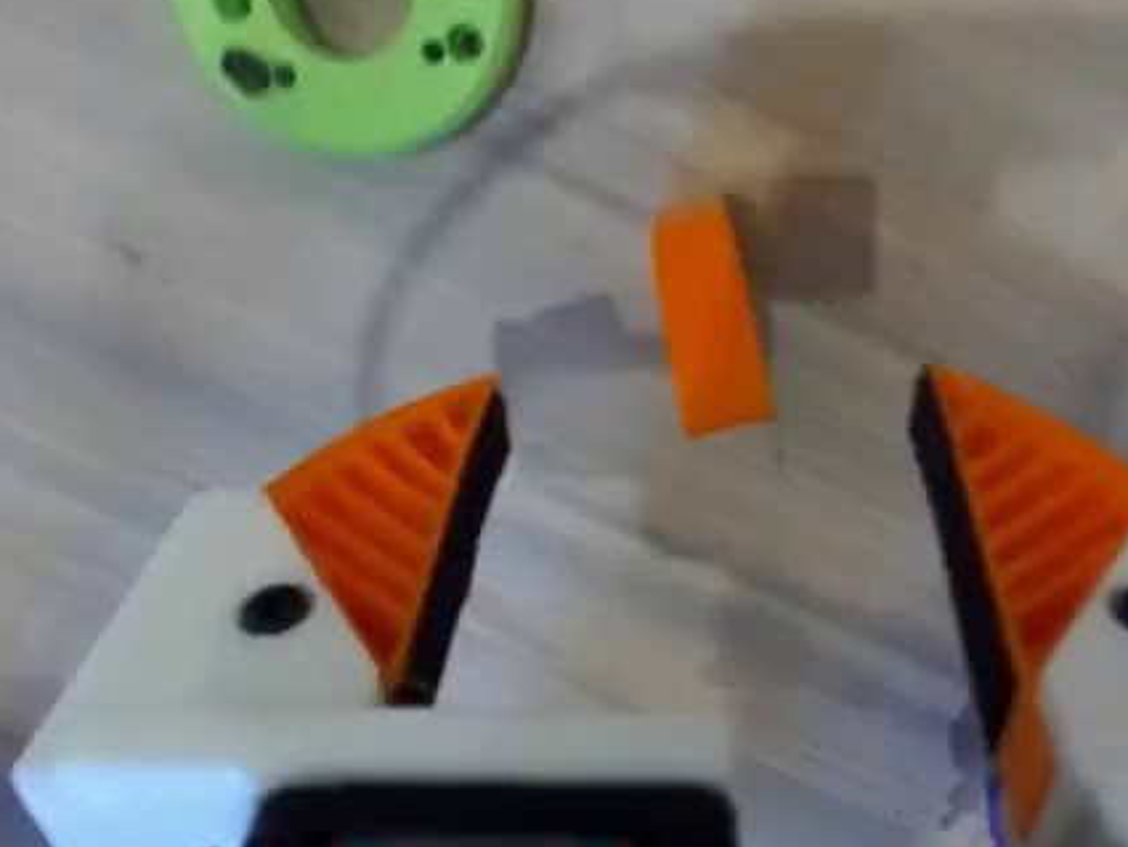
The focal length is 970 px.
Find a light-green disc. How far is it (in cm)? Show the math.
Position in the image: (372, 104)
Edges: (181, 25), (524, 25)
Span in pixels = 524 - 181 = 343 px
Physical span ≈ 8.9 cm
Distance = focal length * physical span / span in pixels = 970 * 8.9 / 343 = 25.2 cm
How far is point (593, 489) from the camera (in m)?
0.304
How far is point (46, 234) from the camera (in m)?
0.286
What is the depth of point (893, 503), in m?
0.304
